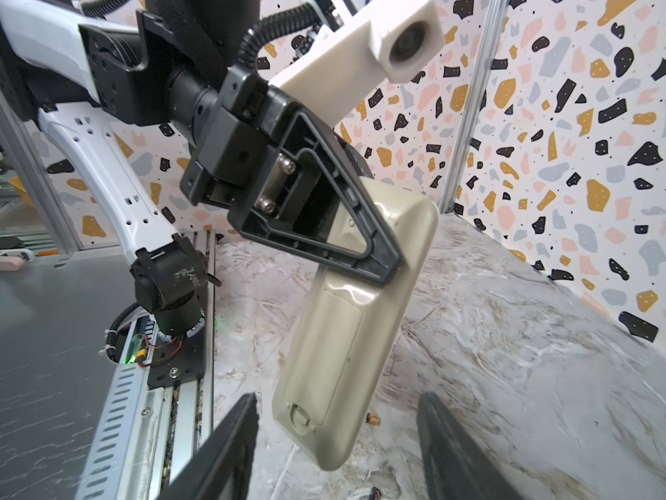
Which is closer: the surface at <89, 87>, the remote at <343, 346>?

The remote at <343, 346>

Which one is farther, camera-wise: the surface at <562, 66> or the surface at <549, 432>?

The surface at <562, 66>

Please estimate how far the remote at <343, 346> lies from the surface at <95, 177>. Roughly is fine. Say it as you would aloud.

Thirty-nine centimetres

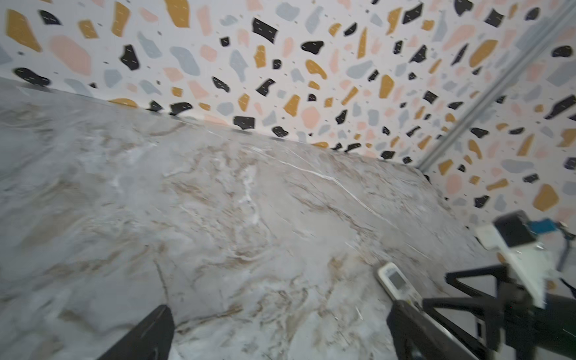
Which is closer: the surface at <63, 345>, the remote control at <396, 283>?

The surface at <63, 345>

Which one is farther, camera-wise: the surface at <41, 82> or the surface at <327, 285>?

The surface at <41, 82>

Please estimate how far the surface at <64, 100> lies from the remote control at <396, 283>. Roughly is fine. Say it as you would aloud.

Sixty-six centimetres

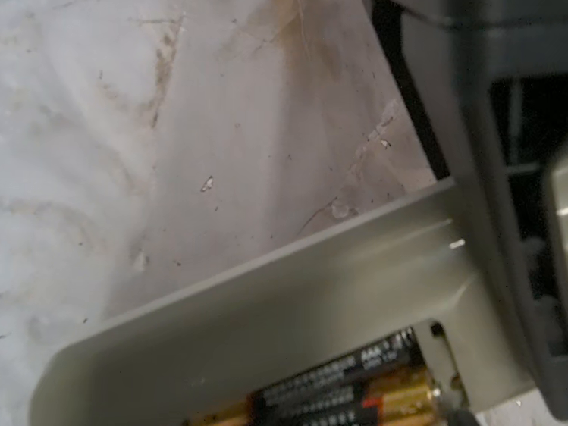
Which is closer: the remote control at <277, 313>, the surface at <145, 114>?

The remote control at <277, 313>

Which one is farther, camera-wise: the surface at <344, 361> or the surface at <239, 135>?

The surface at <239, 135>

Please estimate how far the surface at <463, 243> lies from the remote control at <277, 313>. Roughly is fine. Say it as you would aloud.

Four centimetres

